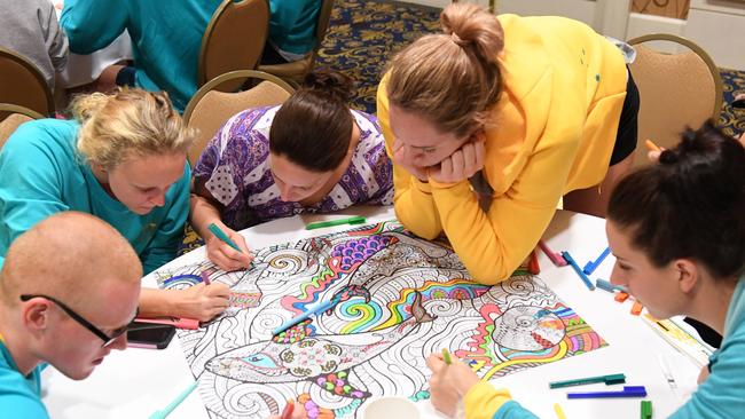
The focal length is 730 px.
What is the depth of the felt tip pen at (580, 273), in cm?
170.8
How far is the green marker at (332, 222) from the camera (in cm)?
191.0
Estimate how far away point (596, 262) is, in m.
1.716
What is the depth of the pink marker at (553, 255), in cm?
175.6
